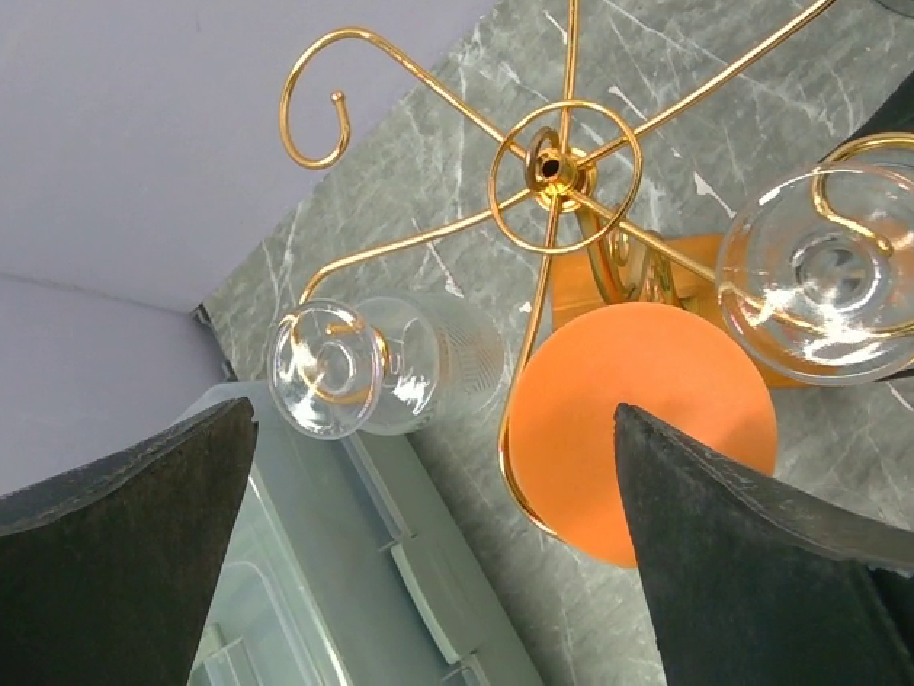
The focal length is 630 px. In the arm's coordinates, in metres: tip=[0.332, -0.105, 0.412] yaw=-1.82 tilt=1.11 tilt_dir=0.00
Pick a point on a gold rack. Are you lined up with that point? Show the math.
Gold rack: at (558, 166)
Spot straight below the gripper: (508, 422)
Gap right in the image: about 0.013 m
Gap up in the image: about 0.087 m
Image right, in the arm's axes = (cos(yaw), sin(yaw)) = (cos(-1.82), sin(-1.82)) = (-0.247, -0.969)
Image up, in the arm's axes = (-sin(yaw), cos(yaw)) = (0.969, -0.247)
Move = gap right * image right + gap up * image up = 0.013 * (-0.247, -0.969) + 0.087 * (0.969, -0.247) = (0.081, -0.034) m
New position = tip + move = (0.332, -0.105) + (0.081, -0.034) = (0.413, -0.139) m
Distance to move = sqrt(0.081^2 + (-0.034)^2) = 0.088 m
Lined up (within 0.02 m)? 0.088 >= 0.02, so no
